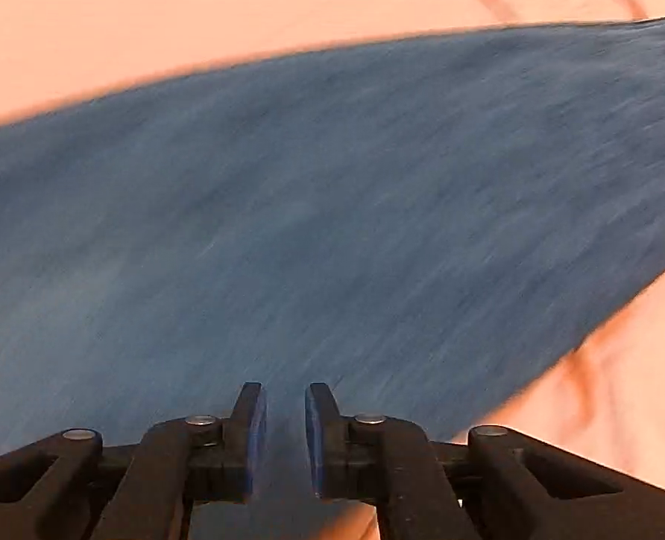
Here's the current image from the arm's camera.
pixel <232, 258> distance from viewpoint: 256 millimeters.
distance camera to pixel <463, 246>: 290 millimeters.
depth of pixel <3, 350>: 211 millimeters.
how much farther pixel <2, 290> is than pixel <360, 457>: 129 millimeters.
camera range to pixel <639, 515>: 66 millimeters.
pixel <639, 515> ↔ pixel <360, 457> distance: 54 millimeters.
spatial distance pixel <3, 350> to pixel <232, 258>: 114 millimeters.
